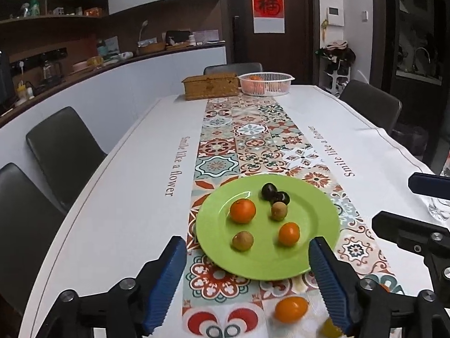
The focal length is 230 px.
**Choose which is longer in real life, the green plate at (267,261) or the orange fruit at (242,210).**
the green plate

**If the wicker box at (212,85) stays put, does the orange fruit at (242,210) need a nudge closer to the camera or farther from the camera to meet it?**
farther

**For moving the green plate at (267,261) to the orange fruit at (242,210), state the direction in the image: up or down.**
up

